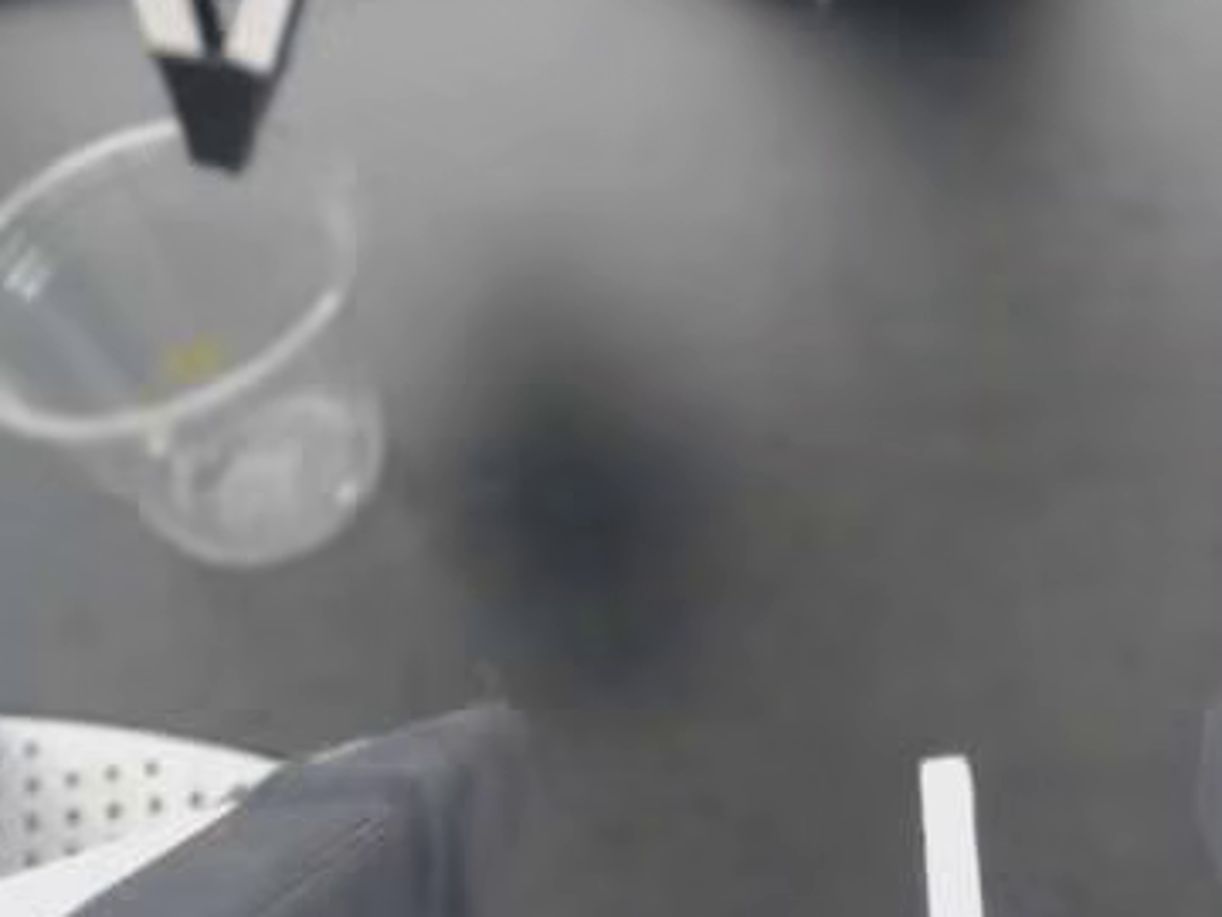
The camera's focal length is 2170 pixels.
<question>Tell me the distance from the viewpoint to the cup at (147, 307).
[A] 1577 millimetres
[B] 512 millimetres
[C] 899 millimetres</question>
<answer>B</answer>
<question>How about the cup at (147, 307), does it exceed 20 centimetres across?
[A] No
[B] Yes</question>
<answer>A</answer>
